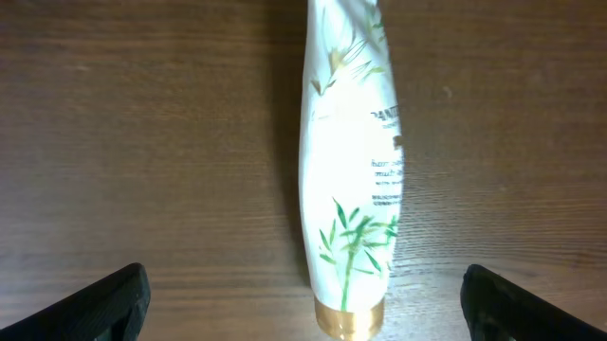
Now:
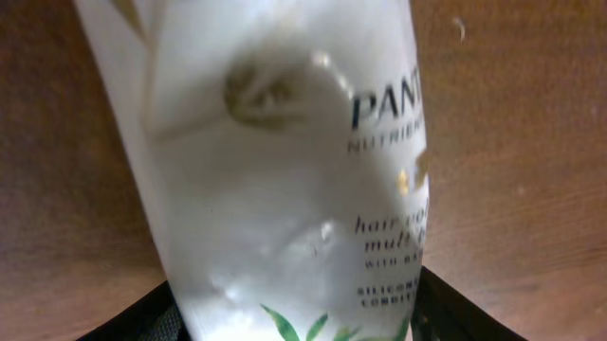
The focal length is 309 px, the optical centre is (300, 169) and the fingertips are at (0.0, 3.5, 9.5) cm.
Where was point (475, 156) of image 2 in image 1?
[464, 160]
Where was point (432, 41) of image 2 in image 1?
[432, 97]
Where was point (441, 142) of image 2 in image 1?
[440, 148]
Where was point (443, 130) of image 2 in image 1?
[441, 142]
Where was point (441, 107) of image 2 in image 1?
[440, 130]
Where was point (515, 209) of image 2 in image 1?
[500, 202]
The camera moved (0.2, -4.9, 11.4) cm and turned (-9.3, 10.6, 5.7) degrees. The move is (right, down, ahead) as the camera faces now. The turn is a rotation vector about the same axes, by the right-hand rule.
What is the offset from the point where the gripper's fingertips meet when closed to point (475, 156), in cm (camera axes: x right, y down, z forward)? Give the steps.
Match in image 1: (464, 160)
Lens distortion: small
Without the rotation = (464, 160) rotated by (9.3, -10.6, -5.7) degrees = (395, 99)
Disparity in x = 395 - 475 = -80 px
Pixels from centre = 395 - 300 = 95 px
Depth = (focal length * move right - pixels from centre * move ahead) / disparity = (309 * 0.2 - 95 * 11.4) / (-80) = (61.8 - 1083) / (-80) = -1021.2 / (-80) = 12.8 cm
Right of the camera = (x - centre x) * depth / focal length = (475 - 300) * 12.8 / 309 = 7.2 cm
Down from the camera = (y - centre y) * depth / focal length = (156 - 169) * 12.8 / 309 = -0.5 cm
Offset = (right, down, depth) - fingertips = (7.2, -0.5, 12.8) - (0.0, 3.5, 9.5) = (7.2, -4.0, 3.3) cm
Between the fingers? no
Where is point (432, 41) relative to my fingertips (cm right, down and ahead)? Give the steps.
Match in image 1: (432, 97)
Lens distortion: small
Without the rotation = (432, 97) rotated by (9.3, -10.6, -5.7) degrees = (364, 37)
Disparity in x = 364 - 432 = -68 px
Pixels from centre = 364 - 300 = 64 px
Depth = (focal length * move right - pixels from centre * move ahead) / disparity = (309 * 0.2 - 64 * 11.4) / (-68) = (61.8 - 729.6) / (-68) = -667.8 / (-68) = 9.8 cm
Right of the camera = (x - centre x) * depth / focal length = (432 - 300) * 9.8 / 309 = 4.2 cm
Down from the camera = (y - centre y) * depth / focal length = (41 - 169) * 9.8 / 309 = -4.1 cm
Offset = (right, down, depth) - fingertips = (4.2, -4.1, 9.8) - (0.0, 3.5, 9.5) = (4.2, -7.6, 0.3) cm
Between the fingers? no
